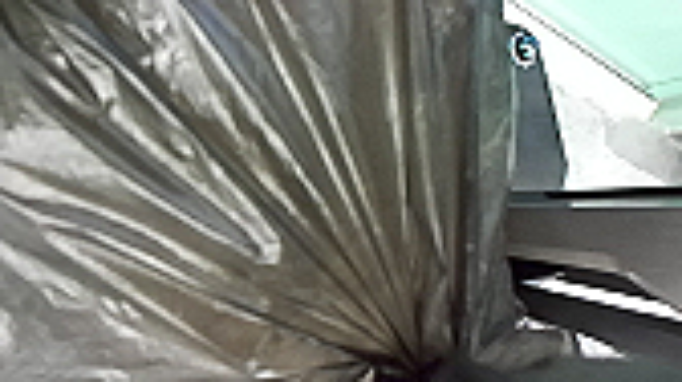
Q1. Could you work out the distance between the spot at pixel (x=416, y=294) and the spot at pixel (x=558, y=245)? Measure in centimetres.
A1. 11.8 centimetres.

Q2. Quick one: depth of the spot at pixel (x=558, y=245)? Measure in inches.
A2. 8.1 inches.

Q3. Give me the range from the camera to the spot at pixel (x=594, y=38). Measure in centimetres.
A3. 95.0 centimetres.

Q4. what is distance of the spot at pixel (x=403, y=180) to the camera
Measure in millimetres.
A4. 137 millimetres.

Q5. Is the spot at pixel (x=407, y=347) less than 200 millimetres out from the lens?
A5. Yes.

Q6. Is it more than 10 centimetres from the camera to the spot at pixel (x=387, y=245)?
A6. Yes.

